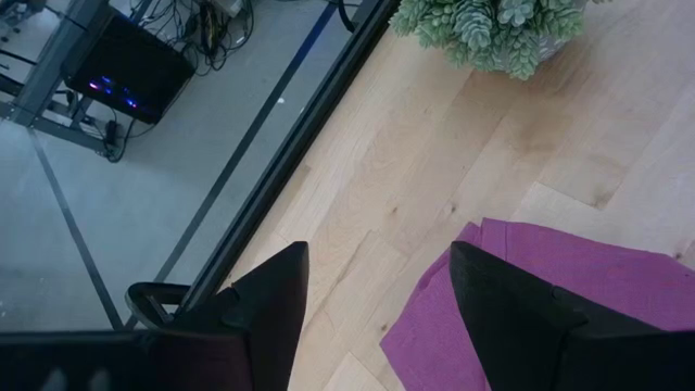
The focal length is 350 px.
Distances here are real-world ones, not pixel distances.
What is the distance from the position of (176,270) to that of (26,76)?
1.554 m

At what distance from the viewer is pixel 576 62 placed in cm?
27.2

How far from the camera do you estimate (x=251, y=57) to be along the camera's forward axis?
1879mm

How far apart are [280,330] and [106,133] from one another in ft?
10.259

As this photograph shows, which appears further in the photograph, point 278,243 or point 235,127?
point 235,127

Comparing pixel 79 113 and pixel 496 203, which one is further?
pixel 79 113

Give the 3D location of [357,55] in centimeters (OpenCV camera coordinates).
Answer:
(0.8, -15.0, 36.8)

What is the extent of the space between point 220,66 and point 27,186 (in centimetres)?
234.7

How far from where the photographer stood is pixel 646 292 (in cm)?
18.6

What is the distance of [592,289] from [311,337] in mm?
224

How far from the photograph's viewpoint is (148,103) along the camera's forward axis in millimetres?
2211

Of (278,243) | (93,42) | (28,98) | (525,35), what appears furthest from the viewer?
(28,98)

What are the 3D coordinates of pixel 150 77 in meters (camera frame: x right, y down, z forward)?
(-1.217, -0.735, 2.119)

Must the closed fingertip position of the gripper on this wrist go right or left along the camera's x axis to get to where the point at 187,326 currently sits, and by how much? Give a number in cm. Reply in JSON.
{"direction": "left", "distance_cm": 3.7}

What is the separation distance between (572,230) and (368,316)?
168 millimetres

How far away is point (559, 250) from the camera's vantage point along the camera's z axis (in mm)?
209

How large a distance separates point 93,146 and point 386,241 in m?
3.005

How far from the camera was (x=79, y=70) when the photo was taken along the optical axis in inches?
75.31

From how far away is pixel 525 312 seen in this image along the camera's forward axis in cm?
6.8

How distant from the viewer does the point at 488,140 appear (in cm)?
28.8

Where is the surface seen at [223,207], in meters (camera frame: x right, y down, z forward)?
(-0.616, 0.046, 1.699)

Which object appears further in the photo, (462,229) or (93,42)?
(93,42)

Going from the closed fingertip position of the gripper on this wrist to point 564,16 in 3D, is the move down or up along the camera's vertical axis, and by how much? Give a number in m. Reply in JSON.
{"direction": "up", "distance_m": 0.128}

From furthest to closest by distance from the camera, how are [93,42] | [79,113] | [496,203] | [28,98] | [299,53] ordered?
[79,113], [28,98], [93,42], [299,53], [496,203]

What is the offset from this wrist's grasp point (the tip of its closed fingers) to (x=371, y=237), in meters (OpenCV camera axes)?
(0.009, 0.016, 0.206)

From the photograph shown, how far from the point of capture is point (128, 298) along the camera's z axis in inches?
14.82

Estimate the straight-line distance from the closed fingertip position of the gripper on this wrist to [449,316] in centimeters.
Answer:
14.8
